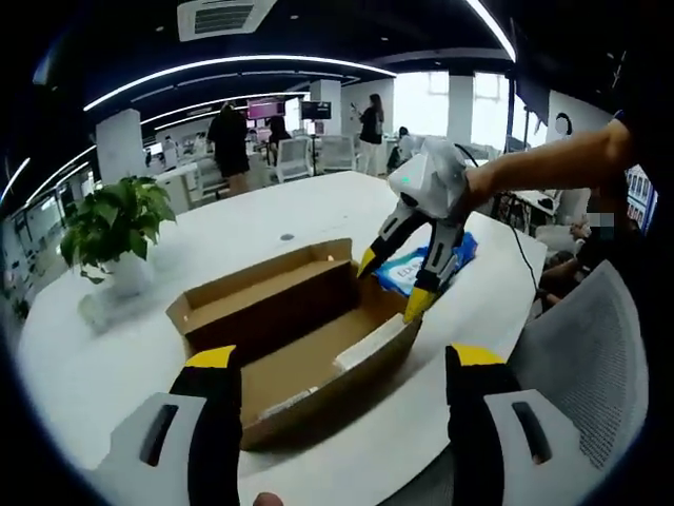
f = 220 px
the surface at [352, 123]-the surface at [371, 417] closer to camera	The surface at [371, 417]
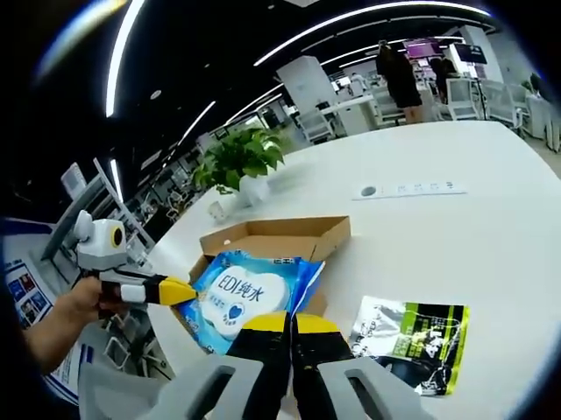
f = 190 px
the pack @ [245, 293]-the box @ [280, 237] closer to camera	The pack
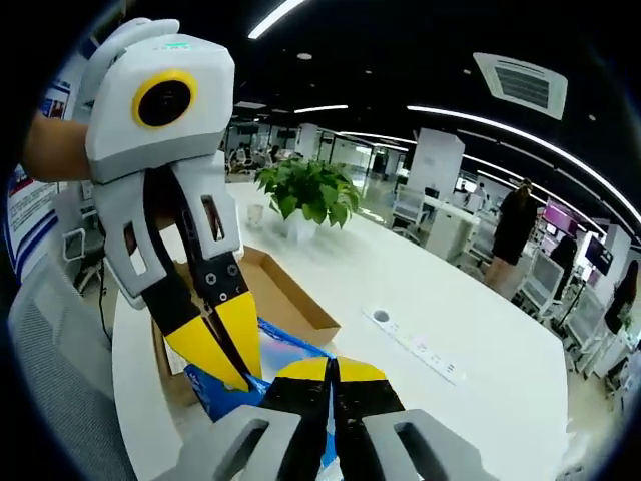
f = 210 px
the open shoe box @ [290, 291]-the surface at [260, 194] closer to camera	The open shoe box @ [290, 291]
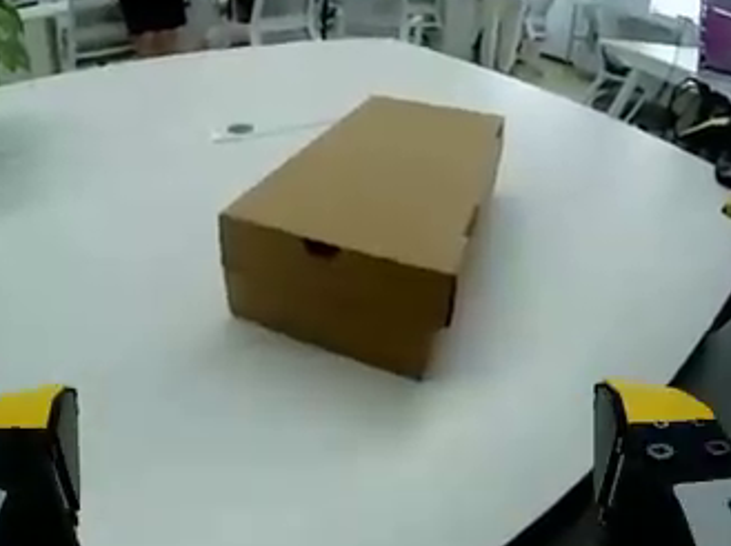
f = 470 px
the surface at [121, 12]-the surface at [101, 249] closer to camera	The surface at [101, 249]
